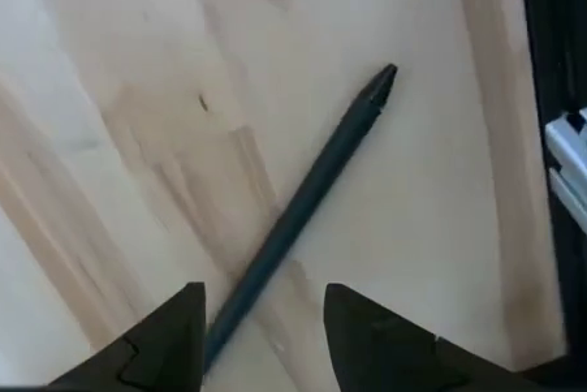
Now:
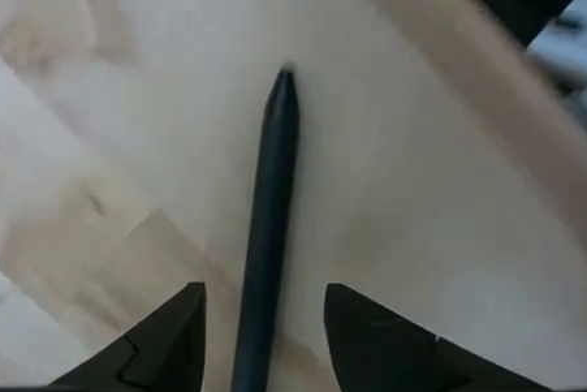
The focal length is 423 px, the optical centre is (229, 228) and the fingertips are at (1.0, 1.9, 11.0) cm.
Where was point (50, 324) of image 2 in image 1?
[125, 179]
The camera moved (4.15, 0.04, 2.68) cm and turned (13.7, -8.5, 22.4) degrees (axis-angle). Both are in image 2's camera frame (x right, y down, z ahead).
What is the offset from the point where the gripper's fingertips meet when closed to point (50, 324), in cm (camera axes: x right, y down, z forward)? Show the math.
Same point in image 1: (125, 179)
Lens distortion: small
Corrected for the turn = (125, 179) rotated by (-13.7, 8.5, -22.4) degrees = (197, 309)
Parallax in x = 197 - 50 = 147 px
Pixels from centre = 197 - 229 = -32 px
Depth = (focal length * move right - pixels from centre * move ahead) / parallax = (423 * 4.15 - (-32) * 2.68) / 147 = (1755.45 - (-85.76)) / 147 = 1841.21 / 147 = 12.5 cm
Right of the camera = (x - centre x) * depth / focal length = (50 - 229) * 12.5 / 423 = -5.3 cm
Down from the camera = (y - centre y) * depth / focal length = (324 - 228) * 12.5 / 423 = 2.8 cm
From the fingertips = (right, down, depth) - fingertips = (-5.3, 2.8, 12.5) - (1.0, 1.9, 11.0) = (-6.3, 0.9, 1.5) cm
Between the fingers? no
